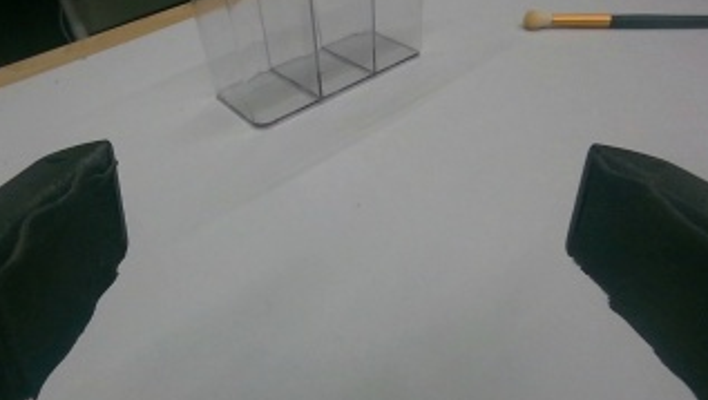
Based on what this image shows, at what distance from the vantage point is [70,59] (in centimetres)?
37.1

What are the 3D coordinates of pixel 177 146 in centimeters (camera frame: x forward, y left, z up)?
(26.0, 9.8, 3.0)

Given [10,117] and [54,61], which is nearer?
[10,117]

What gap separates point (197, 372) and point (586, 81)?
0.838ft

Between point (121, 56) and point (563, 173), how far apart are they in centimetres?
32.1

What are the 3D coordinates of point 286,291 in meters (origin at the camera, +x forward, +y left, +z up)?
(0.184, 0.026, -0.035)

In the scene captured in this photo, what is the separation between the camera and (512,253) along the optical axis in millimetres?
193

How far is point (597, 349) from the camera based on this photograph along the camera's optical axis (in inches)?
6.37

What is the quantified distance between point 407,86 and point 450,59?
4.3 cm

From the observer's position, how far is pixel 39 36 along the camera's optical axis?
4.483 ft

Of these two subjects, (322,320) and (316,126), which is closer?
(322,320)

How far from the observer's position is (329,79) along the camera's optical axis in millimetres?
280

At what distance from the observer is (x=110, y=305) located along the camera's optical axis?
181 mm

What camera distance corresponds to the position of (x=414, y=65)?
314 millimetres

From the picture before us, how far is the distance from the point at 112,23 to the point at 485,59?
1622 millimetres

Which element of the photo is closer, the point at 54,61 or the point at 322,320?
the point at 322,320

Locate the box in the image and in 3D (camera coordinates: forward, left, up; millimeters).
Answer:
(307, 16), at (248, 25, 95)

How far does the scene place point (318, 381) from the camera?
0.156 metres
